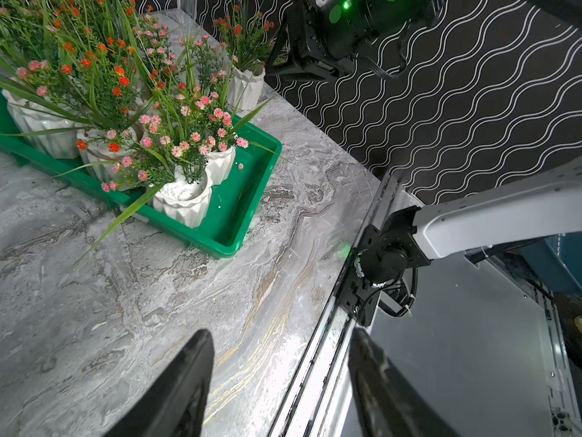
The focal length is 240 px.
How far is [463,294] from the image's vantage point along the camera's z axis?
58.8cm

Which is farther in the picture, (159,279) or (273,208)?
(273,208)

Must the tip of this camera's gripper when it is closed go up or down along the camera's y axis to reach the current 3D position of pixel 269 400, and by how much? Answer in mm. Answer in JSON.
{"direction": "down", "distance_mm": 178}

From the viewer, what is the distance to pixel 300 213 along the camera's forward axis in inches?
19.56

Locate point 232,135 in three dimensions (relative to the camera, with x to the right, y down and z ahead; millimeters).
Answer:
(-80, -106, 325)

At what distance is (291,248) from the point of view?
45.1cm

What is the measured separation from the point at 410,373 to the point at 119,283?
47.6 cm

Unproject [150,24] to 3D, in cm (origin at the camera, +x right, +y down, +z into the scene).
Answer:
(-20.0, -25.8, 32.8)

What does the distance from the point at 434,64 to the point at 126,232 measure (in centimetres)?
63.1

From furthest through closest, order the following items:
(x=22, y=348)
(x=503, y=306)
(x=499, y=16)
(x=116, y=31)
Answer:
(x=503, y=306)
(x=499, y=16)
(x=116, y=31)
(x=22, y=348)

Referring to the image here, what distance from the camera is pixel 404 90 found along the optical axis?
0.548 meters

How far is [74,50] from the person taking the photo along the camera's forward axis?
0.818 ft

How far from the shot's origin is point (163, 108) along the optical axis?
0.897 feet

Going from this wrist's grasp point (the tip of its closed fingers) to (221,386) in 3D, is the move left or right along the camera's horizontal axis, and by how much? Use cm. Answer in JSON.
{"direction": "left", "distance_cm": 8.6}

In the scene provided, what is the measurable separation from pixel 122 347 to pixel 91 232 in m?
0.151

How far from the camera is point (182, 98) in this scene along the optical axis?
27.8 centimetres

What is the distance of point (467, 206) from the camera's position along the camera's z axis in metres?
0.331

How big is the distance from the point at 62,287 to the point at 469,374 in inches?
26.77

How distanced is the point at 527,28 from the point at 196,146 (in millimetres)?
560

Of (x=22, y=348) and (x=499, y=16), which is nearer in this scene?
(x=22, y=348)

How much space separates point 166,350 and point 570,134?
2.425 ft

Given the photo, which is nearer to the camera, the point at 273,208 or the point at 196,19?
the point at 273,208

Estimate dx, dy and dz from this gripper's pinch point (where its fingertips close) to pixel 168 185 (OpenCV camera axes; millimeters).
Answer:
(-159, -87, 218)

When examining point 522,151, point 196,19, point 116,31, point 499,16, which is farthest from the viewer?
point 196,19

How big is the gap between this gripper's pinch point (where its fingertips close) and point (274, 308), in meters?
0.306

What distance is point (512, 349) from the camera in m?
0.572

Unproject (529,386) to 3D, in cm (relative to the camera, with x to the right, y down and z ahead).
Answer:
(49.6, 32.6, 54.4)
